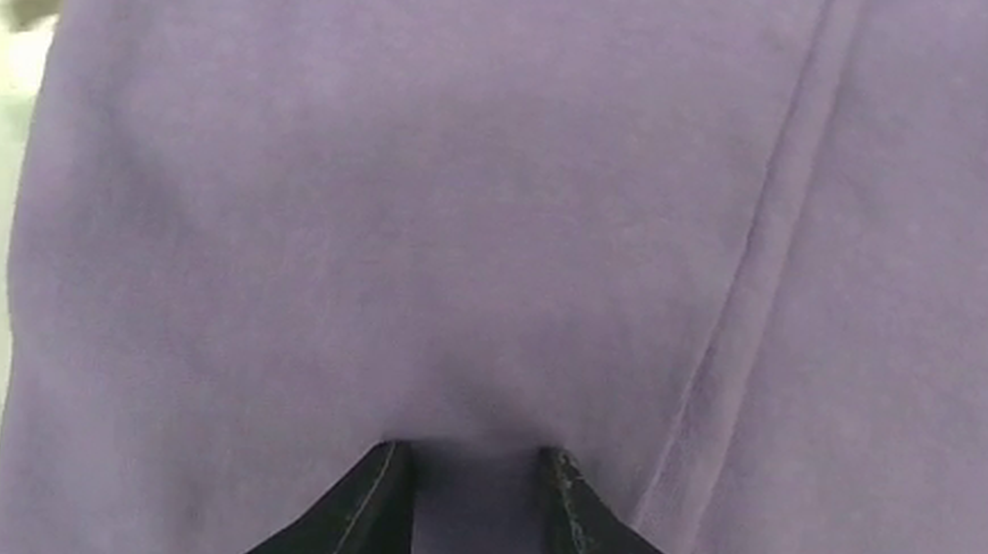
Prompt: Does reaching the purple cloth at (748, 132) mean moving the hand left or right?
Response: right

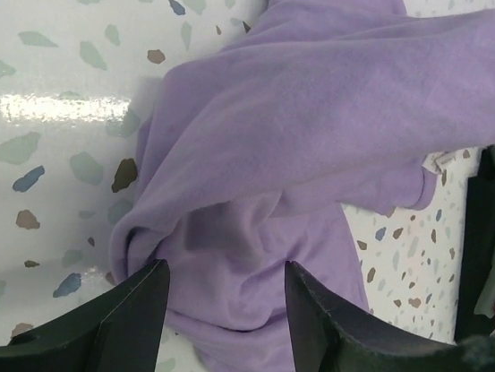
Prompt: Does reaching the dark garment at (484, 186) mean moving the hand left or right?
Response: right

